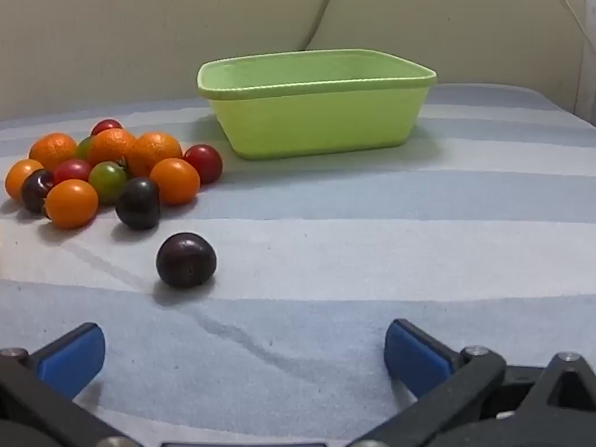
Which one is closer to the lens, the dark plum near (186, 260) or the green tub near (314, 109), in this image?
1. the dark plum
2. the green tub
1
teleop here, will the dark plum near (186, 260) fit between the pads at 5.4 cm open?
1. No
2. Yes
2
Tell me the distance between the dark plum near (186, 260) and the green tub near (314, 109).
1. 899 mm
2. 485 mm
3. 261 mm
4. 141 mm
4
